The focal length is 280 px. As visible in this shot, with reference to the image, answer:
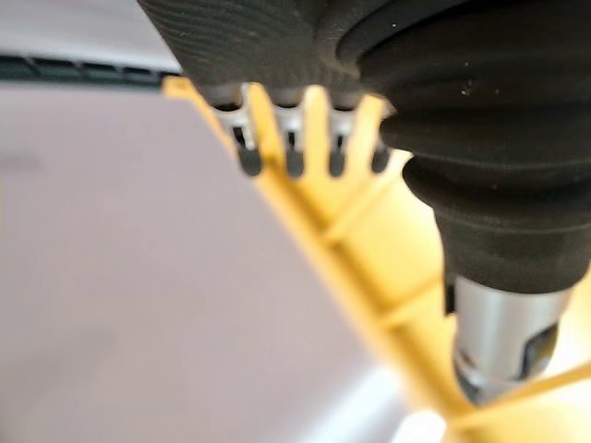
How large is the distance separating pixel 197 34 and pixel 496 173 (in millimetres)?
80

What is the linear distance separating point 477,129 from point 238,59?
72mm

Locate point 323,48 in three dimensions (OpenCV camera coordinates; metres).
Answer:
(0.005, -0.045, 0.070)

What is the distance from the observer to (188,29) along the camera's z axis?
0.074 metres

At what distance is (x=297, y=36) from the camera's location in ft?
0.236

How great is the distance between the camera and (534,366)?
61 millimetres

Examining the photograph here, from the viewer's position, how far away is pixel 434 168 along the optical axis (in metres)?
0.062

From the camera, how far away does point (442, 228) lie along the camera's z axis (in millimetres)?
65

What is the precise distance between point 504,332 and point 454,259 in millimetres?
18

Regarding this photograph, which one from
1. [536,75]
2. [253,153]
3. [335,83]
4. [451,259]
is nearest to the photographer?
[536,75]

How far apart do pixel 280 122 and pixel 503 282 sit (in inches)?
4.58

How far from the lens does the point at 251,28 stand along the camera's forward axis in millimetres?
71

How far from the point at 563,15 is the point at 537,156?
0.021 m

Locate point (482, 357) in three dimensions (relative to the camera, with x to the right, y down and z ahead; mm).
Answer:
(41, 30, 65)

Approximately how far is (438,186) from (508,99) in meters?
0.020

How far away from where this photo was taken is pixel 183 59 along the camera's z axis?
8.7 cm

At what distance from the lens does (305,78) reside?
0.307 ft

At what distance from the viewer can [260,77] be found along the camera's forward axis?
0.094m

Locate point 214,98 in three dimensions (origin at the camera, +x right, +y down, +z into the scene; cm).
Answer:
(-3.5, -5.3, 11.3)

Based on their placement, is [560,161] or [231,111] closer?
[560,161]

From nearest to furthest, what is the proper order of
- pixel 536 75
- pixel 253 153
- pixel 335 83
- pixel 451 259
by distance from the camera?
pixel 536 75, pixel 451 259, pixel 335 83, pixel 253 153

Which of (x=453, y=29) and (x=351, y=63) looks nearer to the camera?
(x=453, y=29)
